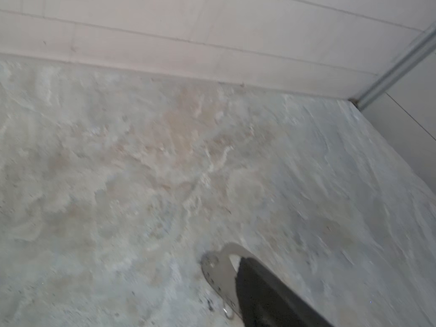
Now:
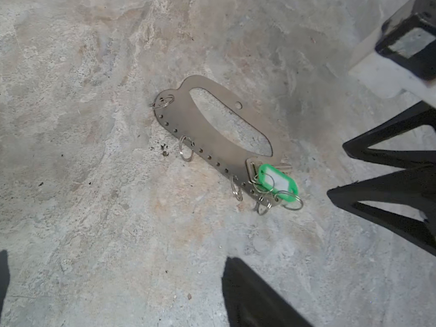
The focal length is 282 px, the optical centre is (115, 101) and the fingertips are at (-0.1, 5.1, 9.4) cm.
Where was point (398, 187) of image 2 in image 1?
out of view
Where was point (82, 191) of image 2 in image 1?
out of view
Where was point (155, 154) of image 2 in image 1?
[203, 307]
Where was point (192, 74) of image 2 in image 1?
[231, 241]
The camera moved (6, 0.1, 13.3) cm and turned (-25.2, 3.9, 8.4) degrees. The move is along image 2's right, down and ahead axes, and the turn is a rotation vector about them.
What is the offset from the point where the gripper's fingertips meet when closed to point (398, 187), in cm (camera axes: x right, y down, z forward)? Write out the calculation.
In image 1: out of view, so can't triangulate
Estimated depth ~ 17.7 cm
Right of the camera ~ 17.9 cm
Down from the camera ~ 5.0 cm
From the fingertips = (right, down, depth) - fingertips = (17.9, 5.0, 17.7) - (-0.1, 5.1, 9.4) = (18.0, -0.1, 8.3) cm
Would closing now pinch that exact spot? no
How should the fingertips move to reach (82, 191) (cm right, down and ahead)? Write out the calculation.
In image 1: out of view, so can't triangulate
Estimated depth ~ 23.7 cm
Right of the camera ~ -2.7 cm
Down from the camera ~ 7.0 cm
From the fingertips = (right, down, depth) - fingertips = (-2.7, 7.0, 23.7) - (-0.1, 5.1, 9.4) = (-2.6, 1.9, 14.3) cm
Would closing now pinch that exact spot? no
